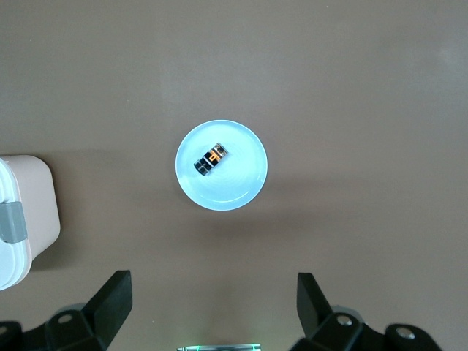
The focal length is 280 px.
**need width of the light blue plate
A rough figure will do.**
Approximately 7 in.

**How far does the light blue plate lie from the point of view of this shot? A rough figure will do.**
Approximately 23 in.

